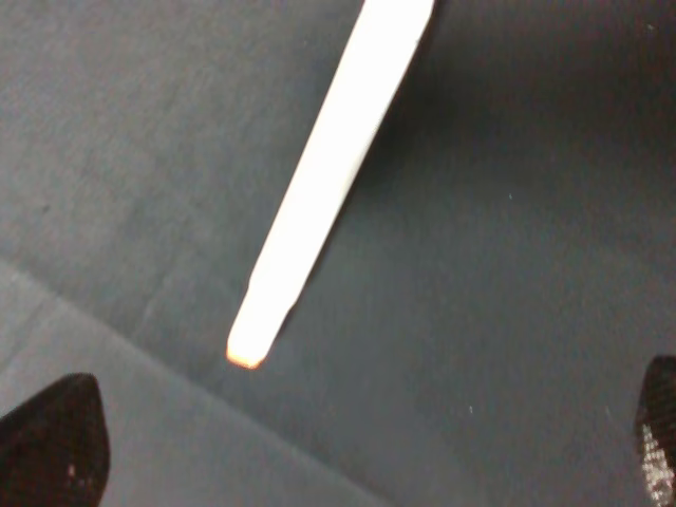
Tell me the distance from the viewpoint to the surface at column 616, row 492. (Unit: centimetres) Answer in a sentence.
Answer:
The camera sees the surface at column 616, row 492 at a depth of 10.4 cm.
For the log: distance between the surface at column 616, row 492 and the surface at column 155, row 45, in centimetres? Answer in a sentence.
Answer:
From the surface at column 616, row 492 to the surface at column 155, row 45 it is 15.3 cm.
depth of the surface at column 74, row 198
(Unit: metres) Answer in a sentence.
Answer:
The camera sees the surface at column 74, row 198 at a depth of 0.201 m.
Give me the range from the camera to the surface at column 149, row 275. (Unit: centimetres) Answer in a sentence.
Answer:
The surface at column 149, row 275 is at a depth of 21.1 cm.
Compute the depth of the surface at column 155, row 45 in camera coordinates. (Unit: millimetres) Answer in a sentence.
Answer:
The distance between the lens and the surface at column 155, row 45 is 176 mm.
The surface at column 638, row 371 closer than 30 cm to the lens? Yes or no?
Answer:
yes
